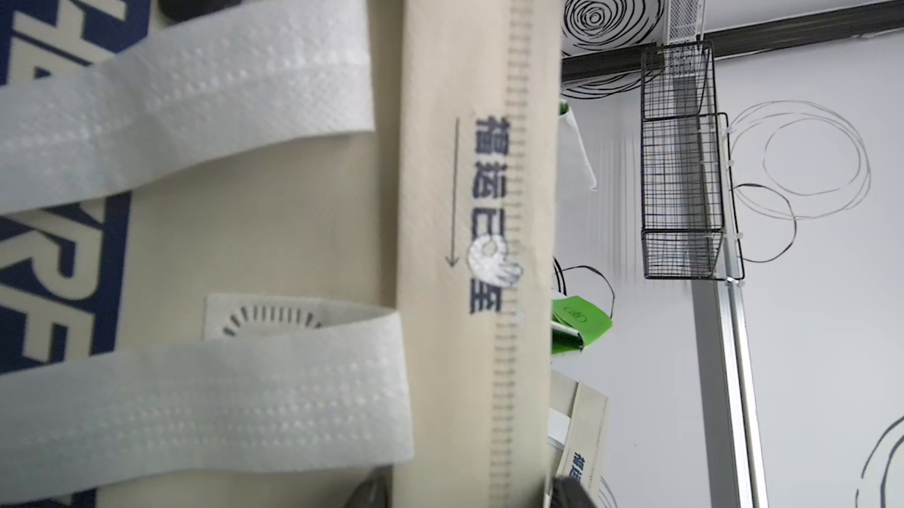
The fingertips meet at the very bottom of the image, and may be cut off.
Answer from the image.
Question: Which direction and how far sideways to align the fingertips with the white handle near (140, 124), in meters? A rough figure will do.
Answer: Left by 0.06 meters.

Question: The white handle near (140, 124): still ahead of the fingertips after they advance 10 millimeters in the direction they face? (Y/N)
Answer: Y.

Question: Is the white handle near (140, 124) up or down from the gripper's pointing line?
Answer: Up.

